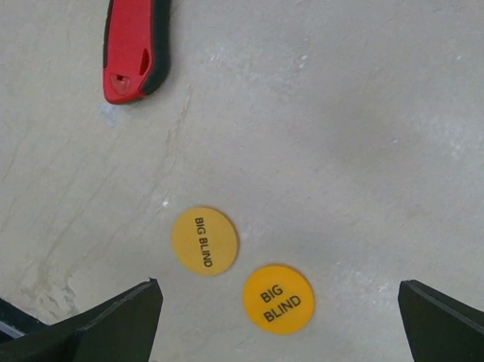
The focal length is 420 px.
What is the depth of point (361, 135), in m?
0.252
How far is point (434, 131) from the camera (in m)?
0.243
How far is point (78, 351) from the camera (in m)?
0.085
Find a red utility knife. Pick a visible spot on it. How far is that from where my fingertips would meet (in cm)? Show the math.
Where the fingertips would meet: at (279, 288), depth ≈ 14.6 cm
Red utility knife: at (136, 32), depth ≈ 25.0 cm
Ahead = object depth - fingertip depth = 25.0 - 14.6 = 10.4 cm
Right of the fingertips ≈ -8.8 cm
Down from the fingertips ≈ -12.9 cm
Straight-line distance = √(ahead² + right² + down²) = √(10.4² + (-8.8)² + (-12.9)²) = 18.8 cm
